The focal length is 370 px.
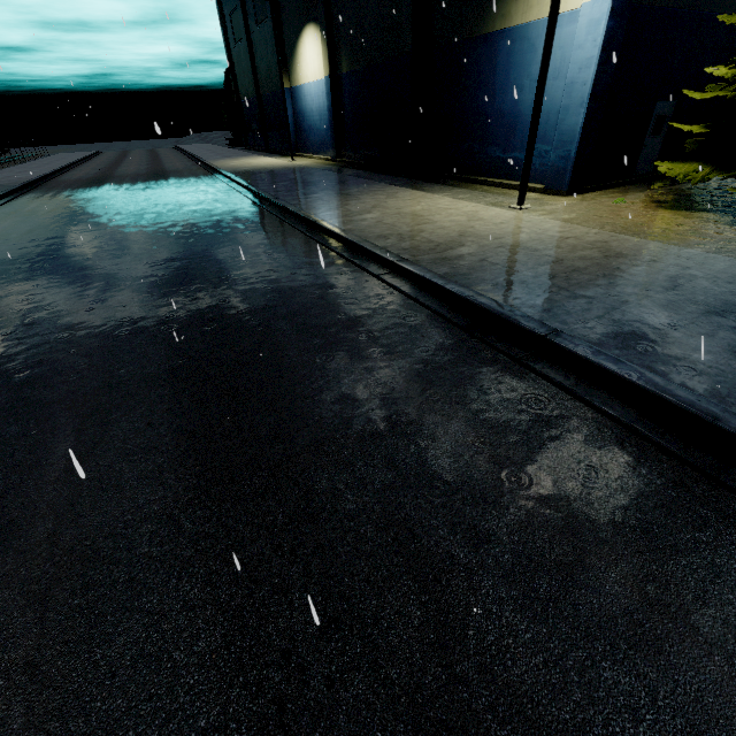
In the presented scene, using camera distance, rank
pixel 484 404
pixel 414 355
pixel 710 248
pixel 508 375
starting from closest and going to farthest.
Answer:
pixel 484 404, pixel 508 375, pixel 414 355, pixel 710 248

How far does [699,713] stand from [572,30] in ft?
55.5

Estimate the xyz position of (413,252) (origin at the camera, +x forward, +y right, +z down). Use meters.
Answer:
(8.12, 1.00, -2.55)

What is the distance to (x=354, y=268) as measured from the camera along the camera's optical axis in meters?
8.21

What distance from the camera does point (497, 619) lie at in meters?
2.42

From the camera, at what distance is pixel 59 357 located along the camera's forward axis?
552 centimetres

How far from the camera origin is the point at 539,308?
5.56m

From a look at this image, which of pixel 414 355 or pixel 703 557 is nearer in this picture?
pixel 703 557

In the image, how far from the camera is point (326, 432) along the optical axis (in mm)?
3932

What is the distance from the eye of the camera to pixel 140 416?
4.29m

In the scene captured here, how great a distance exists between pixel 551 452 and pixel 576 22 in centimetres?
1521

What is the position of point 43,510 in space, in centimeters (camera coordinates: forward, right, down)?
(328, -290, 127)

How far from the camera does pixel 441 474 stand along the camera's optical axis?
341 centimetres

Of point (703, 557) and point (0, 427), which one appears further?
point (0, 427)

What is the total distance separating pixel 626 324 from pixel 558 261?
8.75 feet

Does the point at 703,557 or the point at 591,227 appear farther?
the point at 591,227

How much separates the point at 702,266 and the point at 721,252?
5.66 ft

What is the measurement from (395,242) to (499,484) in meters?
6.92

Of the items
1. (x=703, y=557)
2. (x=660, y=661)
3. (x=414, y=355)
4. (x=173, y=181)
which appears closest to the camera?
(x=660, y=661)

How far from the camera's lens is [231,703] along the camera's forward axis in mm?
2125

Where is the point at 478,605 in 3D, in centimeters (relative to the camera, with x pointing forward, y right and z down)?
(249, 75, 161)

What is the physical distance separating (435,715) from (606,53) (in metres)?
16.2

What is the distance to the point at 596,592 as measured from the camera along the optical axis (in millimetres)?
2521
